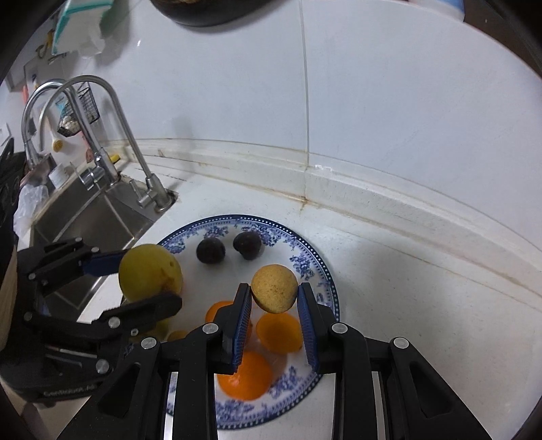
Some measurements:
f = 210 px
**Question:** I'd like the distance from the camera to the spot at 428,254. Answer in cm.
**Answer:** 19.1 cm

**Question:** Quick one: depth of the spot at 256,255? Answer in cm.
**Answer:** 20.7 cm

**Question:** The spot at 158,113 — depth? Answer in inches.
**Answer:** 11.6 in

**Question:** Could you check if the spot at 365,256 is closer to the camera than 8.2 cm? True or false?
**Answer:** false

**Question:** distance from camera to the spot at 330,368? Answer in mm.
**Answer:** 65 mm

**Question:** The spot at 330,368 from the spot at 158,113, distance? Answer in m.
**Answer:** 0.424 m

